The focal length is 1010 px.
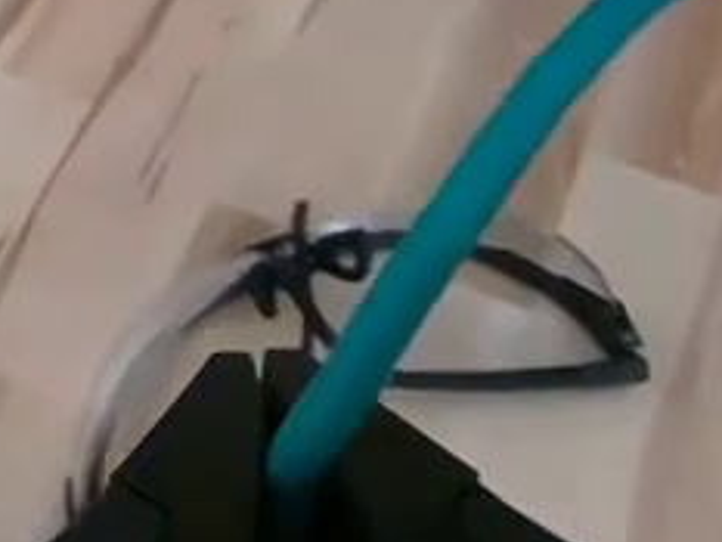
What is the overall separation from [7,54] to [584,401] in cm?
18.6

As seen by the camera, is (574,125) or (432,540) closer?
(432,540)

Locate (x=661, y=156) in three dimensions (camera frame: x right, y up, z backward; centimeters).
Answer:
(8.0, 3.2, -29.9)

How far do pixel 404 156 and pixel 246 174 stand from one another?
0.04 meters

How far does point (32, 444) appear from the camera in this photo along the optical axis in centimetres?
24.0

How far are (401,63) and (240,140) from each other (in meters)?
0.05

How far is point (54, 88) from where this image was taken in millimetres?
282

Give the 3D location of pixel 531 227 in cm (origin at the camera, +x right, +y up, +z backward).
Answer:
(4.3, 1.2, -28.4)

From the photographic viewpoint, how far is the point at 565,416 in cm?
26.4

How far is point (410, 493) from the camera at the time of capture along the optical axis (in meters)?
0.07

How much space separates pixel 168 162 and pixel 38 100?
0.04 m

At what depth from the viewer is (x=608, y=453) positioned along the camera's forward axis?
26.1 cm

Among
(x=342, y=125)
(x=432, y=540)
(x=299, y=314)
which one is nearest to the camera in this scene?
(x=432, y=540)

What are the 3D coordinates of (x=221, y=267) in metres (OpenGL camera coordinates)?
(-0.038, 0.001, -0.266)

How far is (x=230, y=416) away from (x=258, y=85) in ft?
0.71

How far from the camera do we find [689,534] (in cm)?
25.6

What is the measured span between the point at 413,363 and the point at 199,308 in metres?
0.06

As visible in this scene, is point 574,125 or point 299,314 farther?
point 574,125

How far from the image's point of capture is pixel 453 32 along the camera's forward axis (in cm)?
30.8

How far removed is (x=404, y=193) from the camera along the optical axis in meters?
0.28

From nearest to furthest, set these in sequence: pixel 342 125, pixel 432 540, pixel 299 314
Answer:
pixel 432 540, pixel 299 314, pixel 342 125

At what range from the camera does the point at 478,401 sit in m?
0.26
